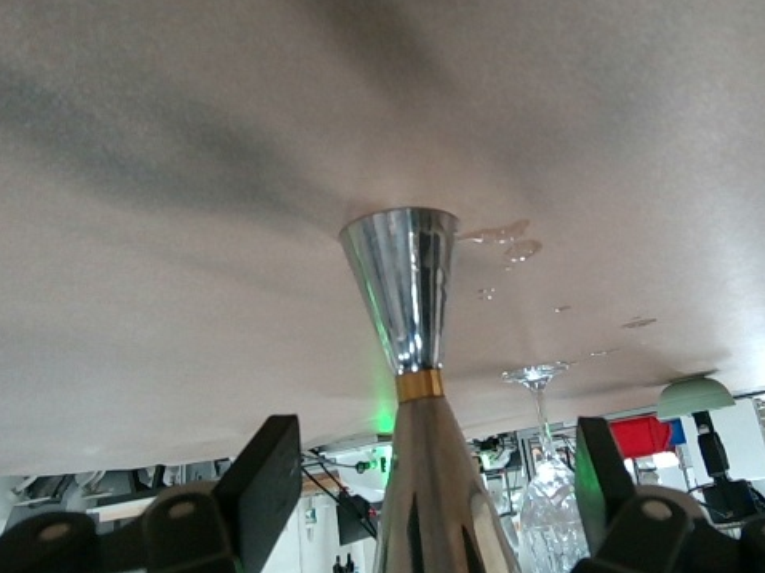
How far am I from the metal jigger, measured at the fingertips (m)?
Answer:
0.022 metres
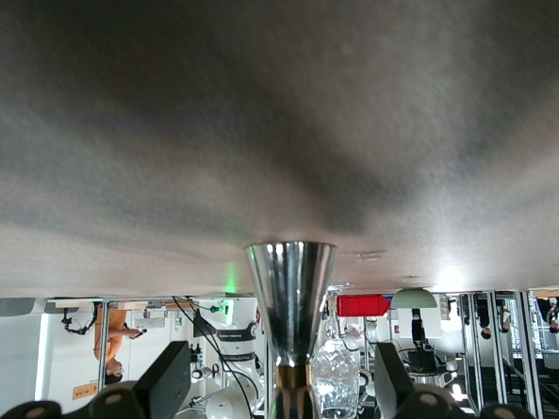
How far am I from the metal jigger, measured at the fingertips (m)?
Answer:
0.050 metres
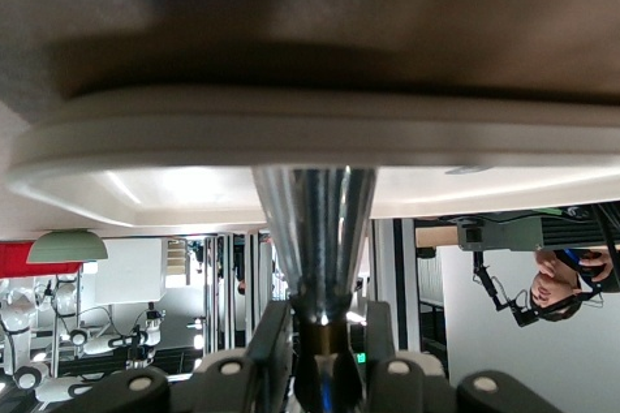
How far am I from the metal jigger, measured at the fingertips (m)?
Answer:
0.060 metres
